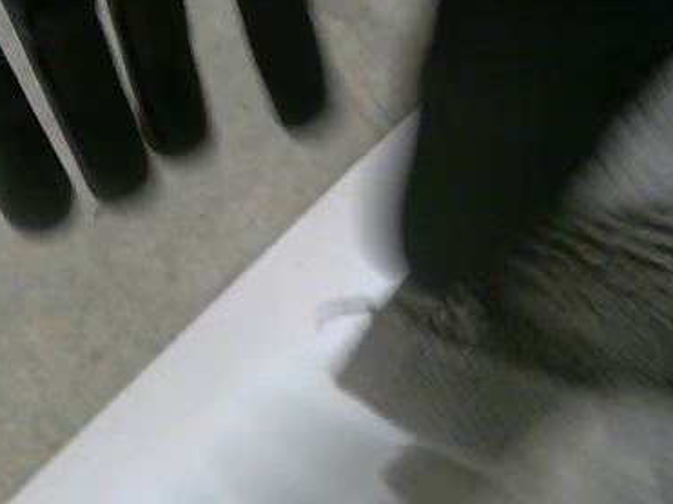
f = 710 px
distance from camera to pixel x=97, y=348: 466 millimetres
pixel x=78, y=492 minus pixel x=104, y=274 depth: -109 millimetres
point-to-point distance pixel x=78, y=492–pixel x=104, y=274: 157 millimetres
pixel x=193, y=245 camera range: 494 millimetres
